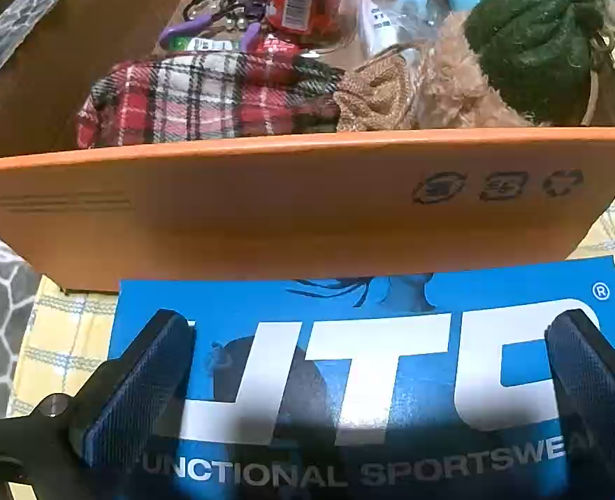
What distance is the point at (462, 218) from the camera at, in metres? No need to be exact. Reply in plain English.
The estimated depth of the point at (462, 218) from the camera is 0.12 meters.

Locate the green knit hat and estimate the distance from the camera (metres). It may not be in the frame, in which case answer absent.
(528, 53), 0.12 meters

